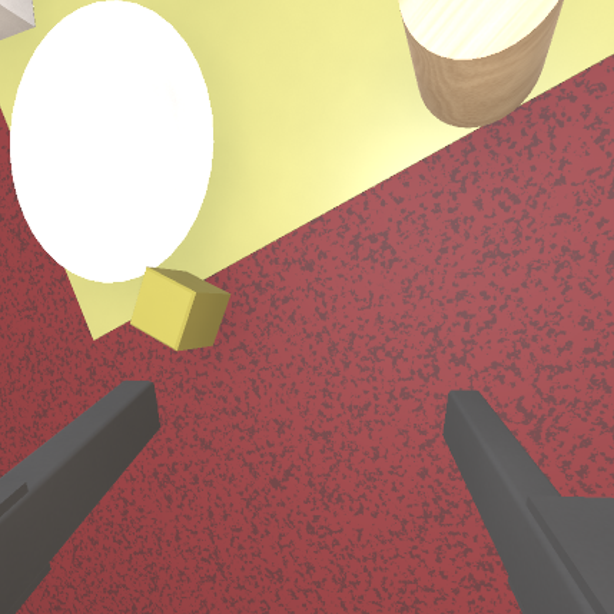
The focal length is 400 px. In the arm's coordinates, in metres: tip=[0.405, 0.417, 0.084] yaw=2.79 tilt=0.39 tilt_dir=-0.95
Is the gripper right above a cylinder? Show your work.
Cylinder: pixel (480, 30)
Where the gripper would land: (367, 368)
Gap right in the picture ≈ 0.047 m
Gap up in the picture ≈ 0.126 m
Picture right, in the arm's axes = (cos(yaw), sin(yaw)) = (cos(2.79), sin(2.79)) = (-0.939, 0.344)
Picture up, in the arm's axes = (-sin(yaw), cos(yaw)) = (-0.344, -0.939)
Move = gap right * picture right + gap up * picture up = 0.047 * (-0.939, 0.344) + 0.126 * (-0.344, -0.939) = (-0.087, -0.102) m
Goal = tip + move = (0.405, 0.417) + (-0.087, -0.102) = (0.318, 0.315) m
Length of the move = sqrt((-0.087)^2 + (-0.102)^2) = 0.134 m
Lined up (within 0.02 m)? 0.134 >= 0.02, so no
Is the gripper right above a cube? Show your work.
Cube: pixel (179, 308)
Where the gripper would land: (367, 368)
Gap right in the picture ≈ -0.094 m
Gap up in the picture ≈ 0.029 m
Picture right, in the arm's axes = (cos(yaw), sin(yaw)) = (cos(2.79), sin(2.79)) = (-0.939, 0.344)
Picture up, in the arm's axes = (-sin(yaw), cos(yaw)) = (-0.344, -0.939)
Move = gap right * picture right + gap up * picture up = -0.094 * (-0.939, 0.344) + 0.029 * (-0.344, -0.939) = (0.078, -0.060) m
Goal = tip + move = (0.405, 0.417) + (0.078, -0.060) = (0.483, 0.357) m
Length of the move = sqrt(0.078^2 + (-0.060)^2) = 0.098 m
Lined up (within 0.02 m)? 0.098 >= 0.02, so no
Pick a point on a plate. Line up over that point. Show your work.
Plate: pixel (112, 140)
Where the gripper would land: (367, 368)
Gap right in the picture ≈ -0.166 m
Gap up in the picture ≈ 0.130 m
Picture right, in the arm's axes = (cos(yaw), sin(yaw)) = (cos(2.79), sin(2.79)) = (-0.939, 0.344)
Picture up, in the arm's axes = (-sin(yaw), cos(yaw)) = (-0.344, -0.939)
Move = gap right * picture right + gap up * picture up = -0.166 * (-0.939, 0.344) + 0.130 * (-0.344, -0.939) = (0.111, -0.179) m
Goal = tip + move = (0.405, 0.417) + (0.111, -0.179) = (0.516, 0.238) m
Length of the move = sqrt(0.111^2 + (-0.179)^2) = 0.211 m
Lined up already (within 0.02 m)? 0.211 >= 0.02, so no
